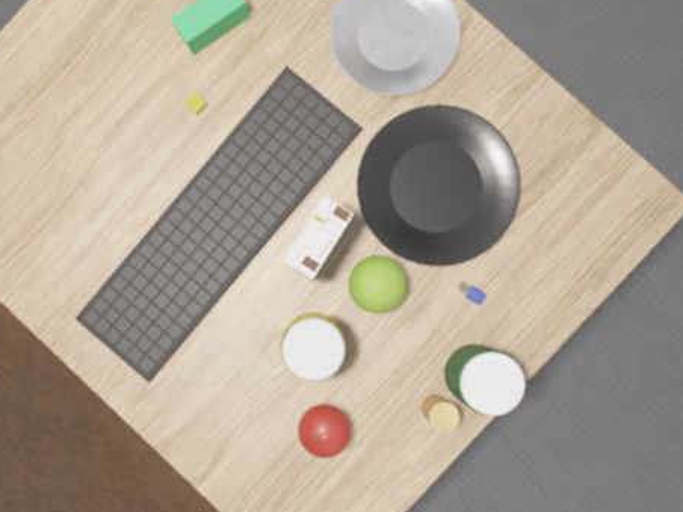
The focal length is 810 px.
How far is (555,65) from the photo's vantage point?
5.822 ft

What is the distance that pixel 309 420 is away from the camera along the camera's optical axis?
1.004 m

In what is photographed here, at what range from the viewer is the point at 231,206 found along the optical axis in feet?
3.444

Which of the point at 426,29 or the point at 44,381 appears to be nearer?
the point at 44,381

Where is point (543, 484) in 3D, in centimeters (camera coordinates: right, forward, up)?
(42.0, 173.9, -47.8)

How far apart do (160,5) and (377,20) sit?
0.289 meters

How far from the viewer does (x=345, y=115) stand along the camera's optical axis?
3.476 ft

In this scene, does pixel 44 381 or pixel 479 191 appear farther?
pixel 479 191

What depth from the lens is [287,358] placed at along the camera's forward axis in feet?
3.015

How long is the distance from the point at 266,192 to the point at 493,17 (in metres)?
0.941

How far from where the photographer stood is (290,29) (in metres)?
1.075

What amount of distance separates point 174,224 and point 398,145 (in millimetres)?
309

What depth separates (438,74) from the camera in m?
1.059

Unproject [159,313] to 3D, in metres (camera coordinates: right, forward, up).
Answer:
(-0.237, 1.038, -0.075)

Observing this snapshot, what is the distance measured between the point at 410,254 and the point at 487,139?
0.178 m

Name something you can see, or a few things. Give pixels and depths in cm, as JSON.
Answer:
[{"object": "keyboard", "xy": [218, 224], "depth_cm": 104.8}, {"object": "block", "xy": [210, 17], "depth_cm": 101.1}, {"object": "box", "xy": [318, 237], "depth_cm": 89.7}]

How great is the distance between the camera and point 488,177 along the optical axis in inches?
42.12
